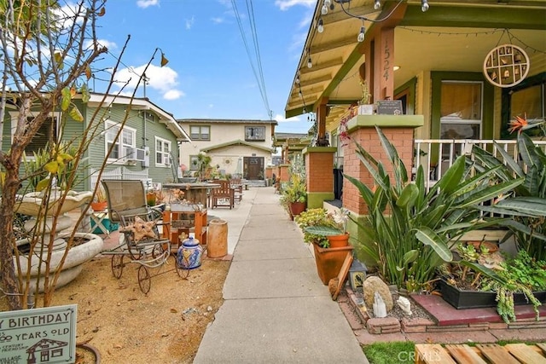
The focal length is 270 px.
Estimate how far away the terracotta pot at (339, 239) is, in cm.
306.4
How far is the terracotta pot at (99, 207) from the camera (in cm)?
558.0
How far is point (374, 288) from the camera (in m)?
2.422
